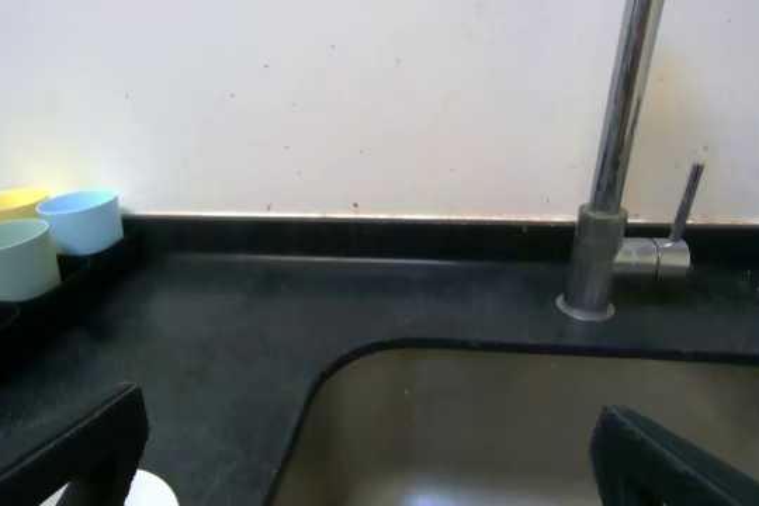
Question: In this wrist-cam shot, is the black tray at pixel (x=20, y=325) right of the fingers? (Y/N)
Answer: N.

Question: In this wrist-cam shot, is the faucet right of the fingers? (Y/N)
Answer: Y.

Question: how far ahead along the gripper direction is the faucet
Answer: 26.8 cm.

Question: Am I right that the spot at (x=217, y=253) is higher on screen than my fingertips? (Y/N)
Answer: Y.

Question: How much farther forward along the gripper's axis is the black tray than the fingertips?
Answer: 22.6 cm.

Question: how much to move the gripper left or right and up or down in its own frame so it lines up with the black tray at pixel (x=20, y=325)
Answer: Left: 28.9 cm, then down: 14.9 cm.

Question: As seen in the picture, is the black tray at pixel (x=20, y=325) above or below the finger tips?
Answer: Above.

